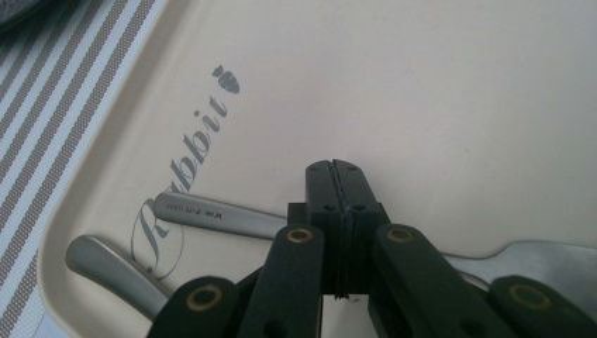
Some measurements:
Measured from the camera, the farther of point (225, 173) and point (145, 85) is point (145, 85).
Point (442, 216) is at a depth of 10.3 centimetres.
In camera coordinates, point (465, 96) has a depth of 11.0 centimetres.
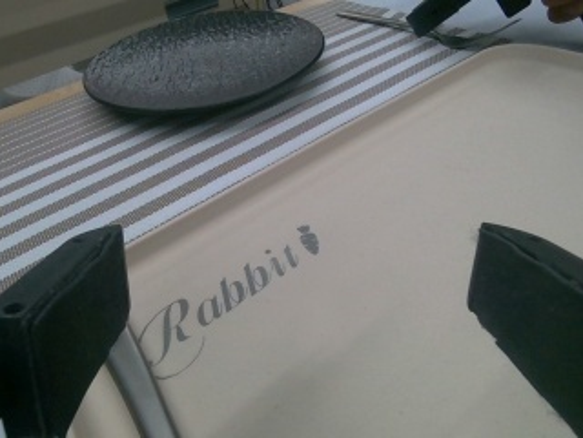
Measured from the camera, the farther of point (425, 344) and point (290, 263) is point (290, 263).
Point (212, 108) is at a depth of 26.5 centimetres.
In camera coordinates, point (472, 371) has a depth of 14.8 centimetres.
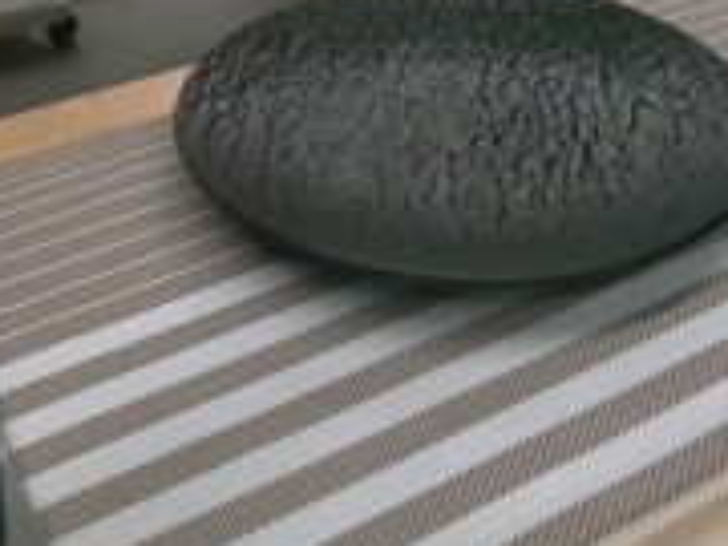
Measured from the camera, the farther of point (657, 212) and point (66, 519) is point (657, 212).
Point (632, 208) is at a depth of 28.9 centimetres.
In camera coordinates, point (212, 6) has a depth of 189.2 centimetres.
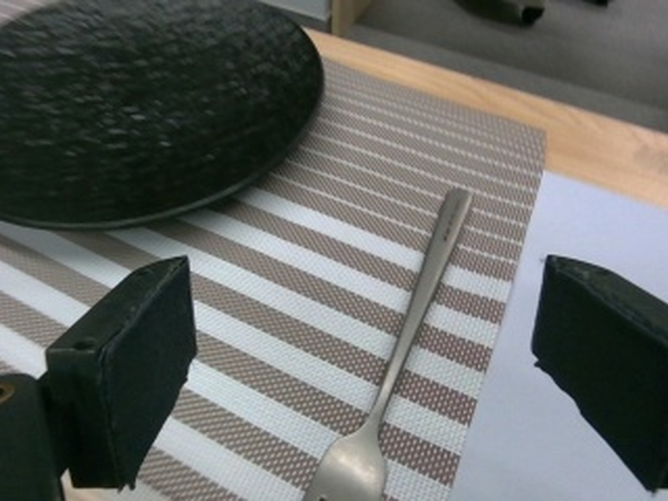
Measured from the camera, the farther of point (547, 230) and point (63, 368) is point (547, 230).
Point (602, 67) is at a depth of 138.6 centimetres.
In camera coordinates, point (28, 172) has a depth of 21.5 centimetres.
